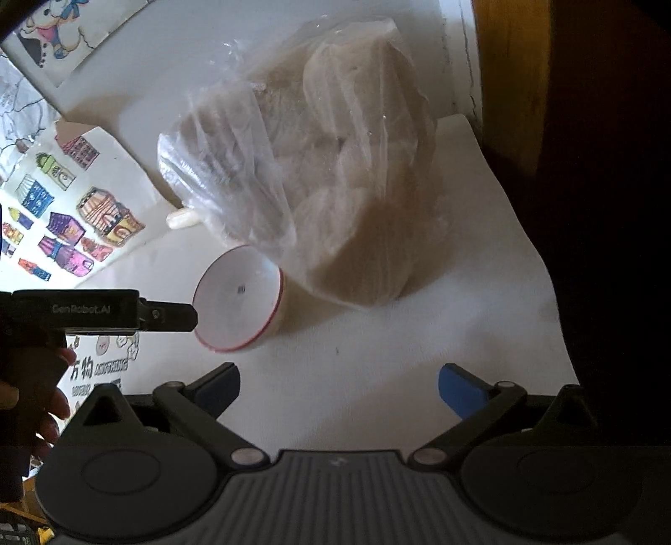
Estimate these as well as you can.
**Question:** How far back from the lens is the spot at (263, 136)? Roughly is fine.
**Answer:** Looks like 15 cm.

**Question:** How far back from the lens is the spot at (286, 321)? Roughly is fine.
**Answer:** Looks like 24 cm.

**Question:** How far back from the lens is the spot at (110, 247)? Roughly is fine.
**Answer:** Looks like 37 cm.

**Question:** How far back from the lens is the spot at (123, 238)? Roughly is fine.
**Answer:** Looks like 36 cm.

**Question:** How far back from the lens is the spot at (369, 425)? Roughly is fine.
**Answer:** Looks like 18 cm.

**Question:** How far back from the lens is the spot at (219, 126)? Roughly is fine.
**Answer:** Looks like 15 cm.

